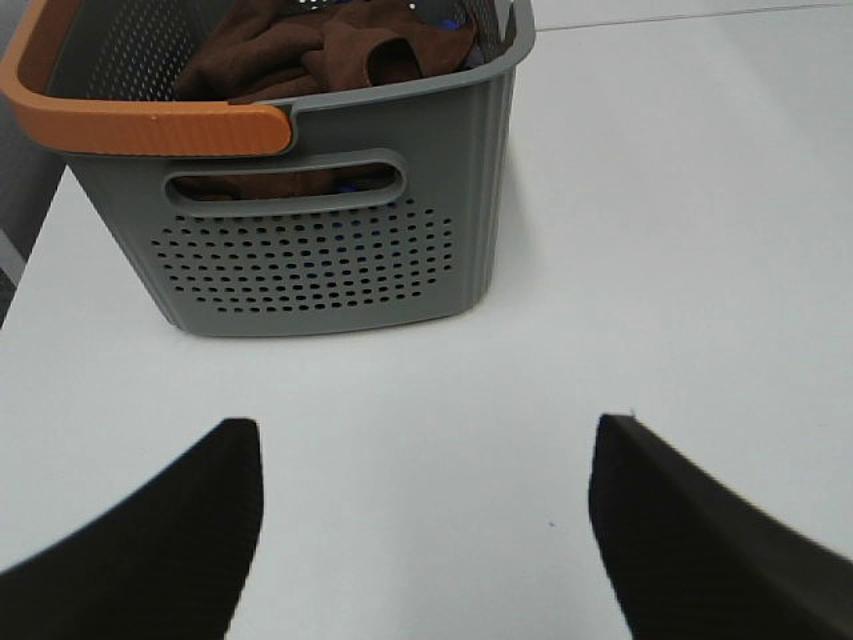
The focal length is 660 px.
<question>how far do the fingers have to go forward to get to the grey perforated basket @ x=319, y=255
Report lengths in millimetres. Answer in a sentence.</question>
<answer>I'd say 261 mm.</answer>
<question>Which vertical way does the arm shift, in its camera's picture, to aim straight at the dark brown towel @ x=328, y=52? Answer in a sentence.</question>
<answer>Go up to aim at the dark brown towel @ x=328, y=52.</answer>
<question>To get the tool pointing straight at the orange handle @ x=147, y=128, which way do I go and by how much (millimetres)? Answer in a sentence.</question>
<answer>Move 122 mm to the left and 35 mm up.</answer>
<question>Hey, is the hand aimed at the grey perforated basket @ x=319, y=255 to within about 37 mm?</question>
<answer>No</answer>
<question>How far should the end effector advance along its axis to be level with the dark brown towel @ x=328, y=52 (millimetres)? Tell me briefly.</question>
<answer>Still 330 mm.</answer>
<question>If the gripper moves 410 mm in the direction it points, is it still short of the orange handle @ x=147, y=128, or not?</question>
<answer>No</answer>
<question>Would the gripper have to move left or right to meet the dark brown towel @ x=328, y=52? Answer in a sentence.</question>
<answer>I'm going with left.</answer>
